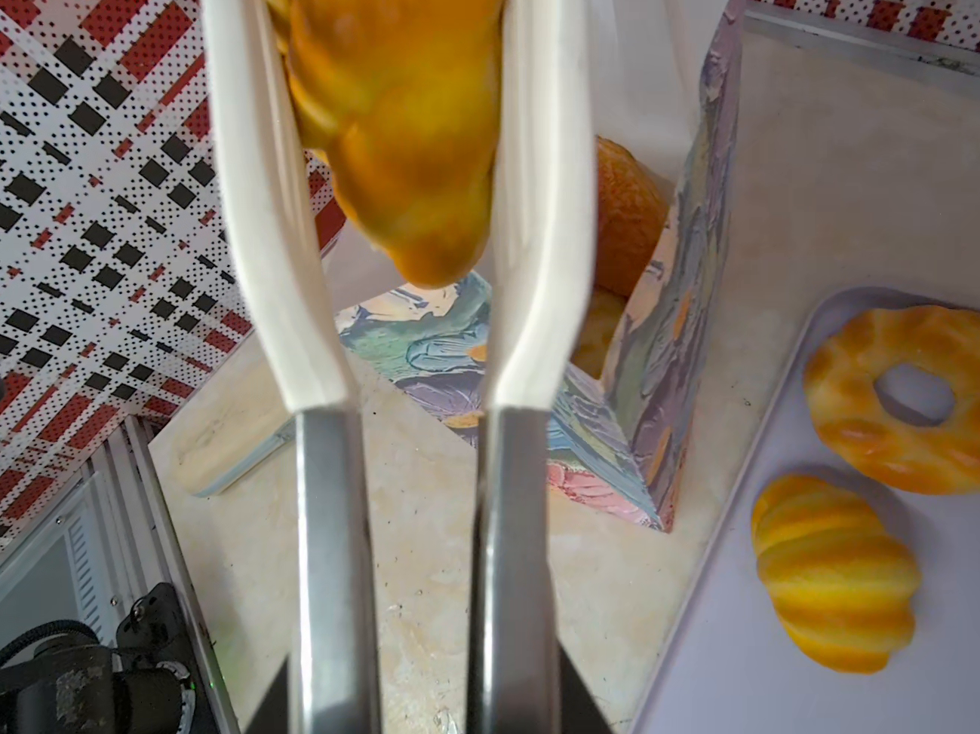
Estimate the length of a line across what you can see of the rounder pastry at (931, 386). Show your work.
Physical size ~ 10.1 cm
Edges: (925, 305), (939, 494)
Apparent size = sqrt((939 - 925)**2 + (494 - 305)**2) = 190 px
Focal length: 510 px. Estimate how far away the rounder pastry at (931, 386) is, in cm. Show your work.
Distance from the camera = focal length * physical size / apparent size = 510 * 10.1 / 190 = 27.1 cm
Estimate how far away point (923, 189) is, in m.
0.34
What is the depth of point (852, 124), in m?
0.38
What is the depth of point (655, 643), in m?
0.32
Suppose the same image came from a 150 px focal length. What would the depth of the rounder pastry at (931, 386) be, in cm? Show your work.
Distance from the camera = focal length * physical size / apparent size = 150 * 10.1 / 190 = 8.0 cm
